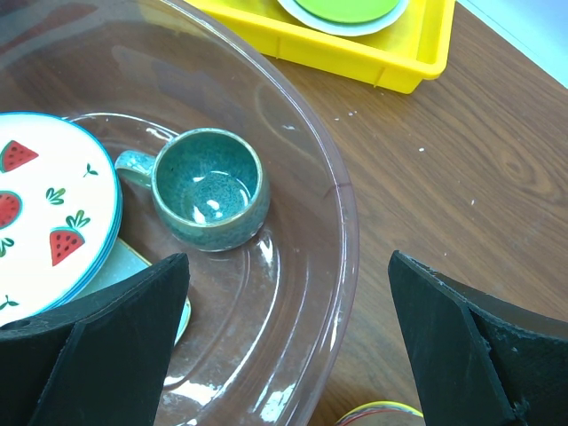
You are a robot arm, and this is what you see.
point (x=286, y=54) z distance from camera:
41.5 cm
depth at point (x=218, y=380):
33.2 cm
extra depth of point (x=540, y=19) over point (x=205, y=397):
13.9 cm
point (x=370, y=102) range from camera:
42.9 cm
straight-line distance point (x=205, y=397) to point (x=370, y=102):
37.3 cm
